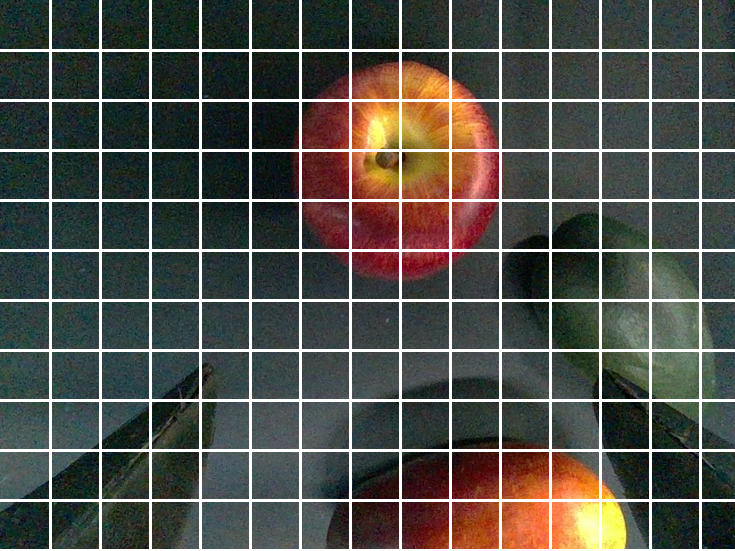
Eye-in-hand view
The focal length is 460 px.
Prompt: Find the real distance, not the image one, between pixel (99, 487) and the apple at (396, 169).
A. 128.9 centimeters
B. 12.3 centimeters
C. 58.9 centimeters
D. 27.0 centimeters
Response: B

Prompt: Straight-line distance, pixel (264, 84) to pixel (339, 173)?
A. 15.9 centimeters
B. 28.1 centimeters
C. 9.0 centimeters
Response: C

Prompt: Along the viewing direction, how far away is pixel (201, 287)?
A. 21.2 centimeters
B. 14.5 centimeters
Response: A

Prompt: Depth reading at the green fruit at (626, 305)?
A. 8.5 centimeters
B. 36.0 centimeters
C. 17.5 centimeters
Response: C

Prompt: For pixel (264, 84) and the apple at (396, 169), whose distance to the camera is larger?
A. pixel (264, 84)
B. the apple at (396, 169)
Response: A

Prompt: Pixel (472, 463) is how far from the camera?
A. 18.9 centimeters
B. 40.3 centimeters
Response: A

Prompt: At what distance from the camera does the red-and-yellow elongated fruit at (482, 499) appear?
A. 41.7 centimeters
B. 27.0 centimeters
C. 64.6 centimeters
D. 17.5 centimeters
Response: D

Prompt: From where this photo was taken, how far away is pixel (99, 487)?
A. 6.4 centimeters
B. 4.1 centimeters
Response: A

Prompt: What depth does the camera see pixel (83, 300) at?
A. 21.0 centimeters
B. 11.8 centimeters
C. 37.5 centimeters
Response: A

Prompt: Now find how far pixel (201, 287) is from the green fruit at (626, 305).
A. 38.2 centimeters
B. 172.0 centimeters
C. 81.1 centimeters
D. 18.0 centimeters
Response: D

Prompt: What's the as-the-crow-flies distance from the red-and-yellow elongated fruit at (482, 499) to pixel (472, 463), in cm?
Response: 1.7 centimeters

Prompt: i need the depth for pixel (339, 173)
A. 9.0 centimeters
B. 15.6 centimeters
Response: B

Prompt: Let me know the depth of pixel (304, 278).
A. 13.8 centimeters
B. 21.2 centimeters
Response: B

